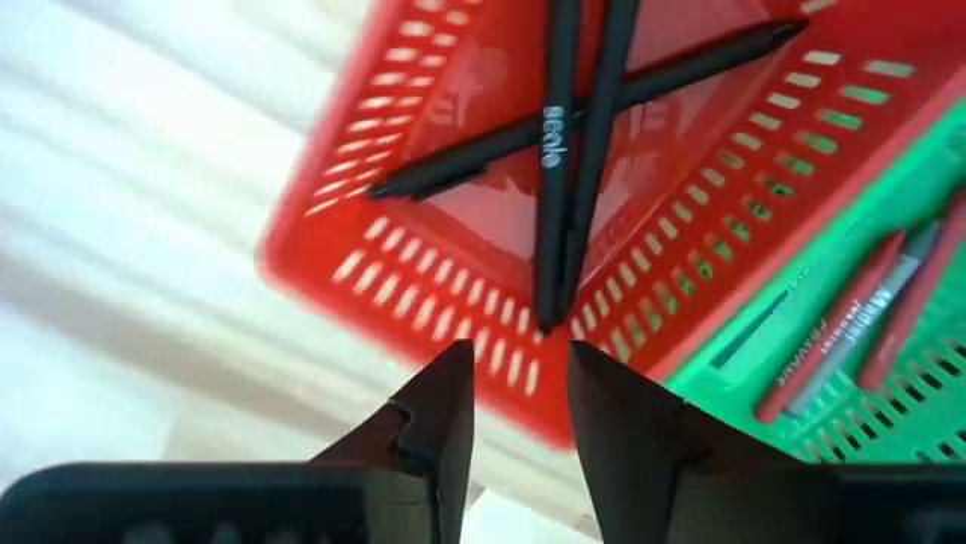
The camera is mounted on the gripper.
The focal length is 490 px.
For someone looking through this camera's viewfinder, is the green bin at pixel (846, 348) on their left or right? right
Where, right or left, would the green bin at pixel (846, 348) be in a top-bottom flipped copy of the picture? right
